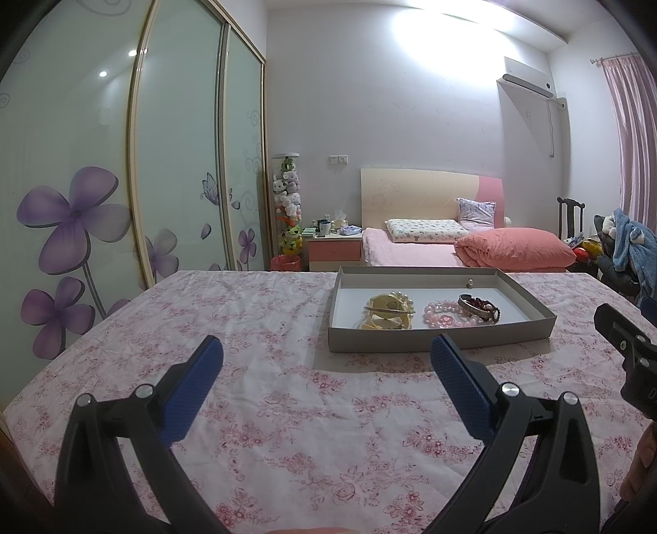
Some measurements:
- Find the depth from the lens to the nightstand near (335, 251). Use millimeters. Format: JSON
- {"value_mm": 2081}
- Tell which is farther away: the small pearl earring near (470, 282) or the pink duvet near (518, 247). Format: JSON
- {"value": "pink duvet"}
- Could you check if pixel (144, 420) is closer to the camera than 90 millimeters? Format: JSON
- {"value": true}
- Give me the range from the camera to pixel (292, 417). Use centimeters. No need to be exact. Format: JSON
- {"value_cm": 20}
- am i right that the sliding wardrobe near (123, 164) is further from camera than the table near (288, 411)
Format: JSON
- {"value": true}
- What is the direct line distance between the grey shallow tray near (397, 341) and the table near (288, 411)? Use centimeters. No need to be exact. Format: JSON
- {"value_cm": 14}
